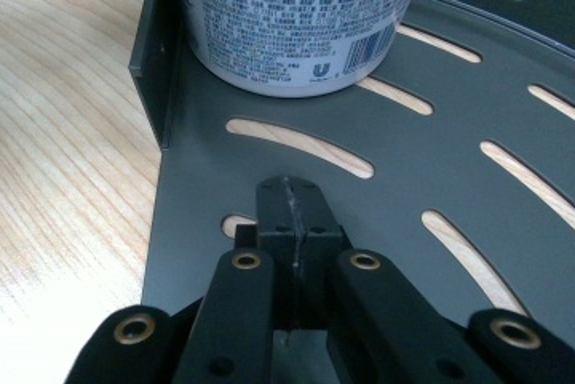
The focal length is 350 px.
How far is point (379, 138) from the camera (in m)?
0.13
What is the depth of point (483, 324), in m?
0.05
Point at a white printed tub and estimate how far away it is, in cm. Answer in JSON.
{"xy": [296, 48], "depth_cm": 11.4}
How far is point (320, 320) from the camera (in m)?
0.08
